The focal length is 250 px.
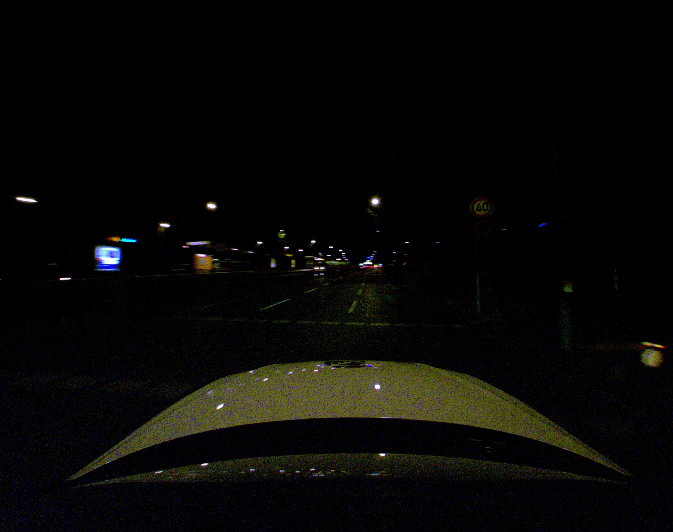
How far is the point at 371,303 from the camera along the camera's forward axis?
10889 millimetres

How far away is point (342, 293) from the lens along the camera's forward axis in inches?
575

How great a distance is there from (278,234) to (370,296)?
5680 centimetres

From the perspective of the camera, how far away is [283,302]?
35.7 ft

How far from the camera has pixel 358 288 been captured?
1829cm

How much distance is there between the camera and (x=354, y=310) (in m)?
8.88

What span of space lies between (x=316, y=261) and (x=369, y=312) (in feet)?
171

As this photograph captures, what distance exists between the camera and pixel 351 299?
39.0 ft

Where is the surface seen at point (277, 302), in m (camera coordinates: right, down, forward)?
(-2.75, 1.61, 10.93)

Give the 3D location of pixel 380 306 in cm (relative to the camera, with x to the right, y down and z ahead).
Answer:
(151, 161, 972)

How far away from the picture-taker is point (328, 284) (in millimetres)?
22297

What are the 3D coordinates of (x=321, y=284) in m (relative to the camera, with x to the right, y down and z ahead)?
(-1.65, 1.67, 21.09)

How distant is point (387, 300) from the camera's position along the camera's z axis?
1157 cm

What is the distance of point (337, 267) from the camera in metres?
74.2
